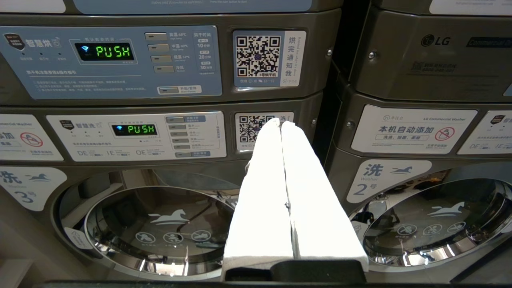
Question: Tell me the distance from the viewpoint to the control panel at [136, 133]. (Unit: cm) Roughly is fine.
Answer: 44 cm

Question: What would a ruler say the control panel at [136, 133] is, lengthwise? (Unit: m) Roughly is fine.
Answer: 0.28 m

